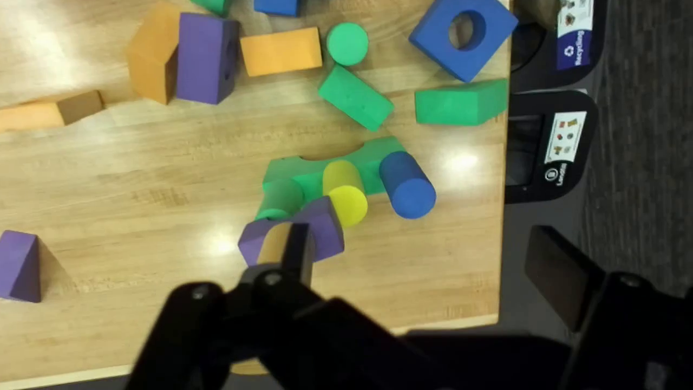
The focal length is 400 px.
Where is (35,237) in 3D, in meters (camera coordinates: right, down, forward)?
(-0.379, 0.051, 0.484)

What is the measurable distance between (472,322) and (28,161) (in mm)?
604

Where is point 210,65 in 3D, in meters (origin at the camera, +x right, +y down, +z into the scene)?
(-0.121, -0.115, 0.352)

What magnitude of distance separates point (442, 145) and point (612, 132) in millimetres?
1425

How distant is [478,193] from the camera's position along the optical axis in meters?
0.503

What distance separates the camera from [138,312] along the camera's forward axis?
0.538m

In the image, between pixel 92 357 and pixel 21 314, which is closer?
pixel 21 314

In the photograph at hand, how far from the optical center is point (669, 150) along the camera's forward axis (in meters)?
1.594

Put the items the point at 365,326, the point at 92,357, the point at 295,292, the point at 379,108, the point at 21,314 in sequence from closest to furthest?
the point at 365,326 < the point at 295,292 < the point at 379,108 < the point at 21,314 < the point at 92,357

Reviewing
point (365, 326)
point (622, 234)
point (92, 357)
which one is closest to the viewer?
point (365, 326)

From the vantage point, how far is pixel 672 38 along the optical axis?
1.423m

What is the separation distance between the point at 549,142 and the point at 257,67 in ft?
2.717

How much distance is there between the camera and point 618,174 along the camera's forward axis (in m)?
1.618

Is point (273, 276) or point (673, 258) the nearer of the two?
point (273, 276)

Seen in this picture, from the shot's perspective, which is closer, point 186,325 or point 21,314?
point 186,325

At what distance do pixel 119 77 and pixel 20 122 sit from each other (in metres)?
0.102

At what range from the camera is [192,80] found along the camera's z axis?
35.6 cm

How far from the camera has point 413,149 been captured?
475 millimetres

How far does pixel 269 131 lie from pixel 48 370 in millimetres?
482

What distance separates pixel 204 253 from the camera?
509mm

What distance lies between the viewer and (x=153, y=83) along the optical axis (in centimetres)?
40.2

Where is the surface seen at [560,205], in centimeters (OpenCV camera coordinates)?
(89.1, 4.2, 165.9)

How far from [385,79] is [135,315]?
0.451 meters
